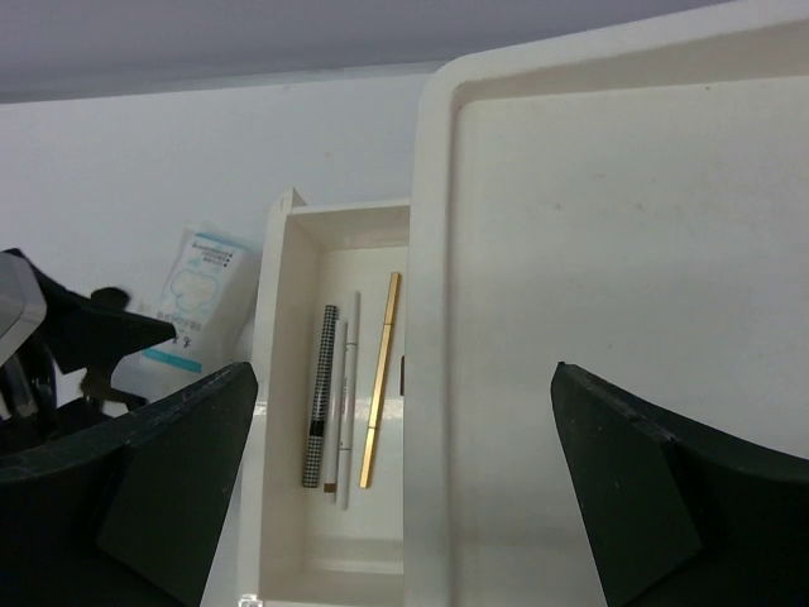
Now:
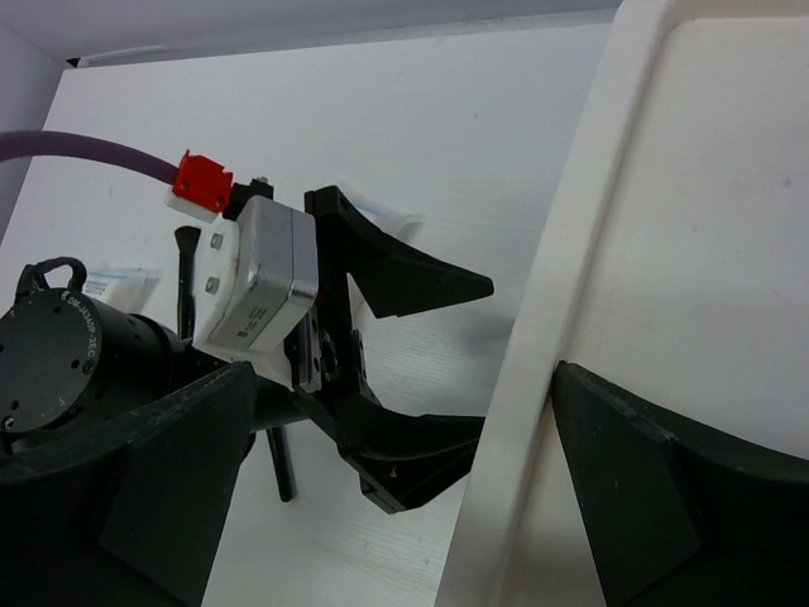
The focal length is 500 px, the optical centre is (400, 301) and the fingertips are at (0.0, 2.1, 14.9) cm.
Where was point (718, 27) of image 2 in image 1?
[489, 102]
